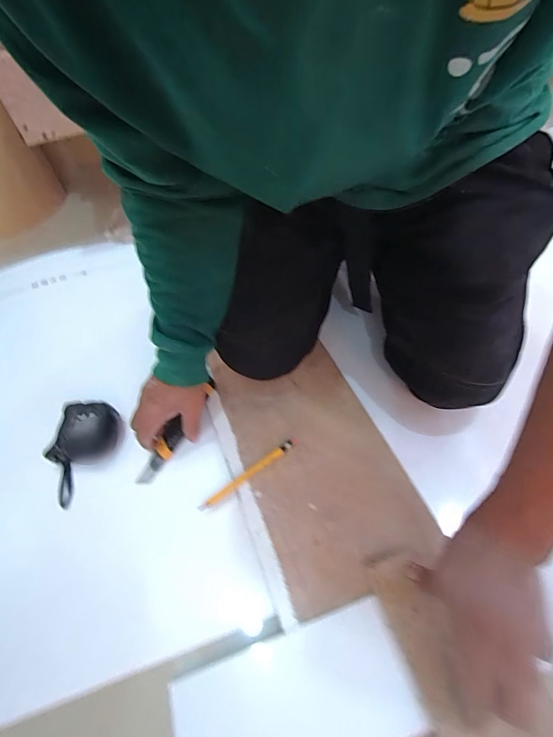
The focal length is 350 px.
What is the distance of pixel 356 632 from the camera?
0.353 m

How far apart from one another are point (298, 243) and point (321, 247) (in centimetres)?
3.0

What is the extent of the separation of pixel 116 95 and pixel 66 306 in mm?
610

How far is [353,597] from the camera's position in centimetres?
37.1

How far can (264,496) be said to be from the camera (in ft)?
1.447

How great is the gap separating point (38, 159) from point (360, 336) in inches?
34.94

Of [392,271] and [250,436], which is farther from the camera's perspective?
[250,436]

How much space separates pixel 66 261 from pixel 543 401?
0.849 meters

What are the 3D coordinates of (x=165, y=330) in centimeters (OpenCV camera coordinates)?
(-13.2, -4.5, 42.0)

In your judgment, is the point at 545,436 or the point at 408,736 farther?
the point at 408,736

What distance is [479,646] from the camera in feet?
0.910

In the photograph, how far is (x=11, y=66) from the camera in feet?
1.891

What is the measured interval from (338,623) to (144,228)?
45.1 centimetres

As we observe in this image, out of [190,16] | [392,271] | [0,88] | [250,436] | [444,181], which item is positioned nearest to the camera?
[190,16]

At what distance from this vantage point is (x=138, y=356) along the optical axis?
805mm

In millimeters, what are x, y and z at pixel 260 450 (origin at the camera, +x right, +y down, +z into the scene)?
(-22, 110, 477)

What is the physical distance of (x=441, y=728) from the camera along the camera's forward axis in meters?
0.302

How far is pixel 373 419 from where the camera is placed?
50.2 cm

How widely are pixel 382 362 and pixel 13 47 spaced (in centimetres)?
50.3

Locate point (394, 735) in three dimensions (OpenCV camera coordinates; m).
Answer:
(0.102, 0.318, 0.308)

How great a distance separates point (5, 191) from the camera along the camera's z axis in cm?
78.8

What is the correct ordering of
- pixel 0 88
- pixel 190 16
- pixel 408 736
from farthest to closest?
pixel 0 88 > pixel 408 736 > pixel 190 16

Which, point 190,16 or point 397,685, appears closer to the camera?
point 190,16
